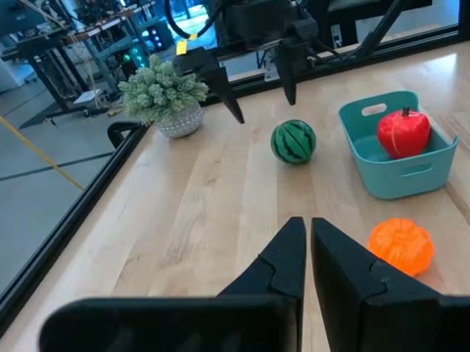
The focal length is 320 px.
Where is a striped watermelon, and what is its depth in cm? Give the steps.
Pixel: (294, 141)
Endpoints: (271, 141), (315, 141)
Size in pixels = 315 - 271 = 44 px
Physical size: about 5.9 cm
Distance from the camera = focal length * physical size / size in pixels = 320 * 5.9 / 44 = 42.9 cm
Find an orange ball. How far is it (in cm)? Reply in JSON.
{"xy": [400, 244], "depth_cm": 25.6}
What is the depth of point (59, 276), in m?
0.39
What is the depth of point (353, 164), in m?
0.42
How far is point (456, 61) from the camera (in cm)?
59.4
